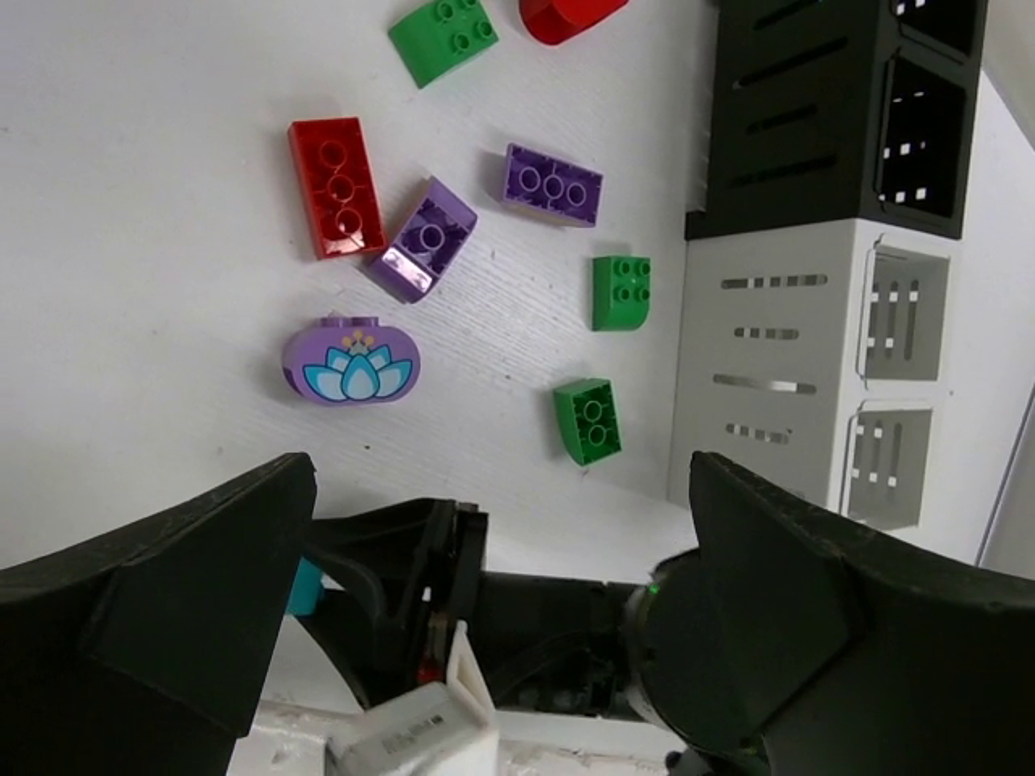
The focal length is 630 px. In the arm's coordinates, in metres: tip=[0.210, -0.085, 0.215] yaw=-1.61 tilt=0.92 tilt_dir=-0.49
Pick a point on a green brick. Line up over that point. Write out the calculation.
Green brick: pixel (587, 416)
Where the gripper would land: (327, 403)
Offset right in the picture: about 0.162 m
Offset up in the picture: about -0.018 m
Picture right, in the arm's axes = (cos(yaw), sin(yaw)) = (cos(-1.61), sin(-1.61)) = (-0.039, -0.999)
Picture up, in the arm's axes = (-sin(yaw), cos(yaw)) = (0.999, -0.039)
Move = offset right * picture right + offset up * picture up = 0.162 * (-0.039, -0.999) + (-0.018) * (0.999, -0.039) = (-0.024, -0.161) m
Target = tip + move = (0.210, -0.085) + (-0.024, -0.161) = (0.186, -0.246) m
Distance to move = sqrt((-0.024)^2 + (-0.161)^2) = 0.163 m
Already lined up (within 0.02 m)? 0.163 >= 0.02, so no
